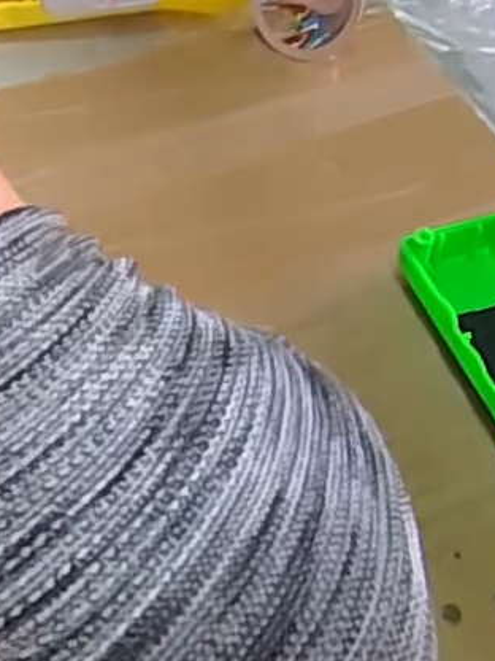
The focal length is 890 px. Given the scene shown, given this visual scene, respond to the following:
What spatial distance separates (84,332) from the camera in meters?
0.14

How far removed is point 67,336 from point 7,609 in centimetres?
3.9

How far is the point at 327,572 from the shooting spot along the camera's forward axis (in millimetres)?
127

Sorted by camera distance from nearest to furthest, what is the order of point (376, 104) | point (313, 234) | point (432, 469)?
point (432, 469), point (313, 234), point (376, 104)

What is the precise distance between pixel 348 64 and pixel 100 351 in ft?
0.79

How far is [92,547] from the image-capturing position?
119 millimetres

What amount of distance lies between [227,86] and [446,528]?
179mm

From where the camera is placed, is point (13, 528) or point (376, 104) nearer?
point (13, 528)

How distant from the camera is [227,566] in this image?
0.12 m

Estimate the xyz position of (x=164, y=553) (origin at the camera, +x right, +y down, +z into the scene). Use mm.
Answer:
(-11, 29, 121)

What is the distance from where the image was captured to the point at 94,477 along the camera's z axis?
0.12 metres

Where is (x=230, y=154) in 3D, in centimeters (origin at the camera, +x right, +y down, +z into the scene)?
(-0.6, -6.3, 31.5)

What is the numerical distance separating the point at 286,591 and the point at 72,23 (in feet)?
0.94

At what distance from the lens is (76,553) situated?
0.12 meters

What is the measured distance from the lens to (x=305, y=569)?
12.6 cm

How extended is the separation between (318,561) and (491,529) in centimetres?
13.7

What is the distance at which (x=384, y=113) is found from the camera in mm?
332

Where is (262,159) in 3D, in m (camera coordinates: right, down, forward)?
(0.005, -0.061, 0.314)

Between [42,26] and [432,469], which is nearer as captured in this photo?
[432,469]

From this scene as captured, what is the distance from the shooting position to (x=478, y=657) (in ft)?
0.76

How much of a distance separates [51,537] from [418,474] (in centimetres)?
15.7

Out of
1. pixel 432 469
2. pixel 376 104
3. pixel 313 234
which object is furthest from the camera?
pixel 376 104

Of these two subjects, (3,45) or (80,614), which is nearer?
(80,614)
